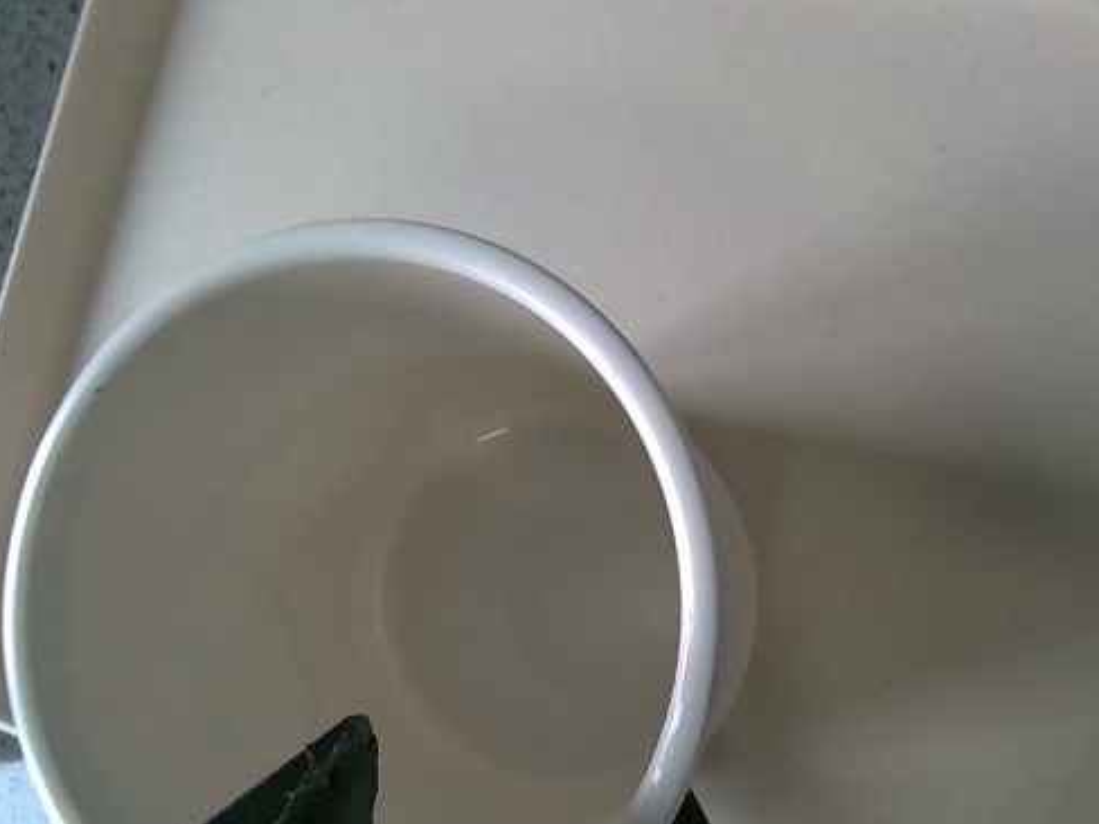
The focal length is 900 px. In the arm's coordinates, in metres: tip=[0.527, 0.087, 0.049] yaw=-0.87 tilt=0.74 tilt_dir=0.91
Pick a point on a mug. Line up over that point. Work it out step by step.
Mug: at (498, 586)
Spot straight below the gripper: (787, 740)
Offset right in the picture ≈ -0.061 m
Offset up in the picture ≈ 0.032 m
Picture right, in the arm's axes = (cos(yaw), sin(yaw)) = (cos(-0.87), sin(-0.87)) = (0.645, -0.764)
Picture up, in the arm's axes = (-sin(yaw), cos(yaw)) = (0.764, 0.645)
Move = offset right · picture right + offset up · picture up = -0.061 · (0.645, -0.764) + 0.032 · (0.764, 0.645) = (-0.015, 0.067) m
New position = tip + move = (0.527, 0.087) + (-0.015, 0.067) = (0.512, 0.154) m
Length of the move = √((-0.015)² + 0.067²) = 0.069 m
Lined up before moving (within 0.02 m)? 0.069 ≥ 0.02, so no
